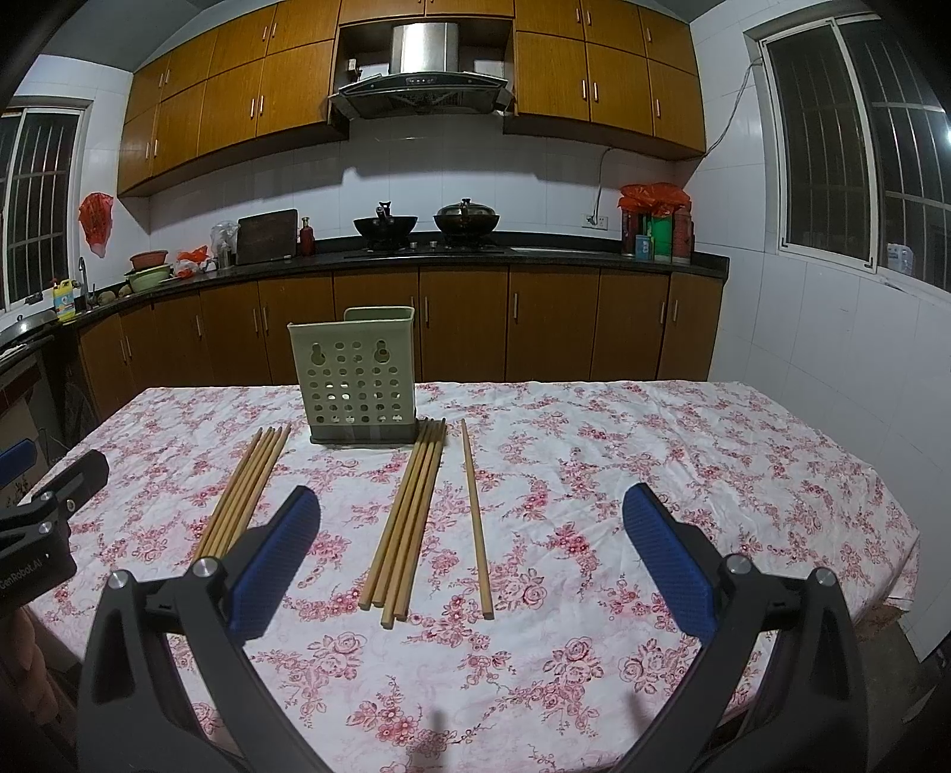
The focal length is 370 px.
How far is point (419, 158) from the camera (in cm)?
173.1
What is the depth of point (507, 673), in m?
0.168
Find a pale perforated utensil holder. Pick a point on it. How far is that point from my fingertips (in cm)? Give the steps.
Where the fingertips would meet: pixel (476, 488), depth ~ 12.9 cm
Pale perforated utensil holder: pixel (355, 366), depth ~ 36.5 cm
Forward = object depth - fingertip depth = 36.5 - 12.9 = 23.6 cm
Right of the fingertips ~ -12.3 cm
Down from the fingertips ~ -5.9 cm
Total distance = sqrt(forward**2 + right**2 + down**2) = sqrt(23.6**2 + (-12.3)**2 + (-5.9)**2) = 27.3 cm
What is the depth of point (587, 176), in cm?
181.4
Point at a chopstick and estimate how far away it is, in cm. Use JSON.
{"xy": [408, 484], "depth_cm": 33.0}
